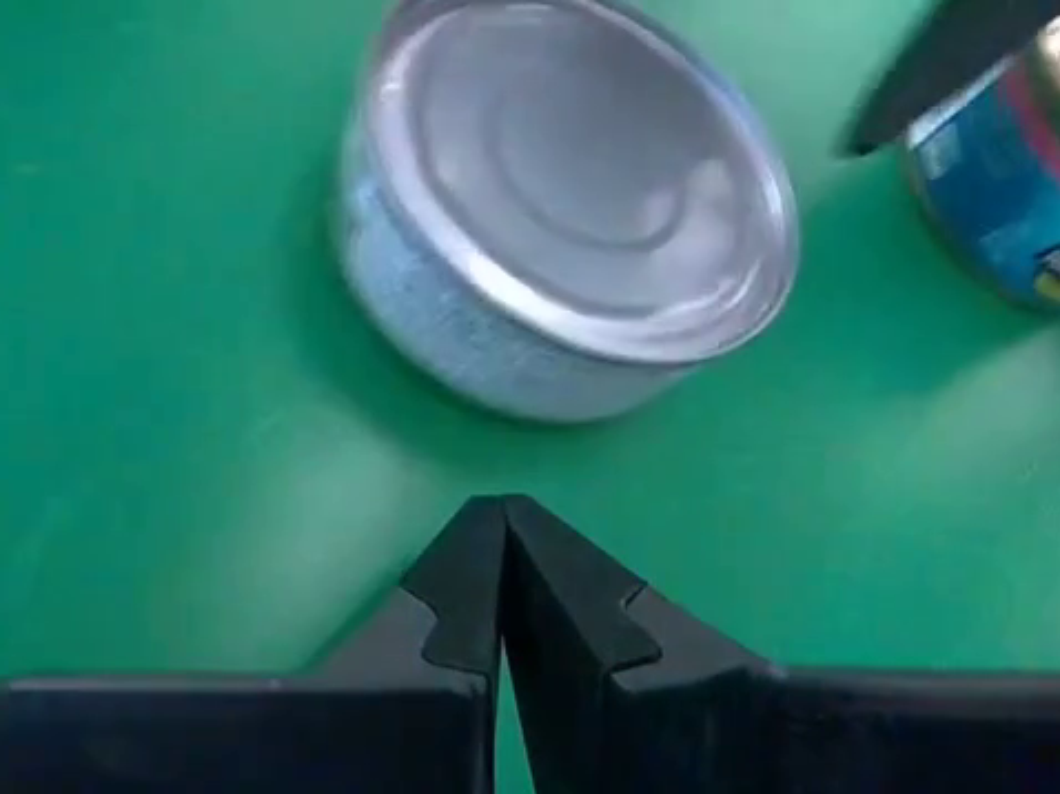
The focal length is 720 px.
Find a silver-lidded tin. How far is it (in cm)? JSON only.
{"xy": [571, 233], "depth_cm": 11.2}
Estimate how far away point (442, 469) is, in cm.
13.2
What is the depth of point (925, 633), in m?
0.156
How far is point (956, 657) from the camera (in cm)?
15.6
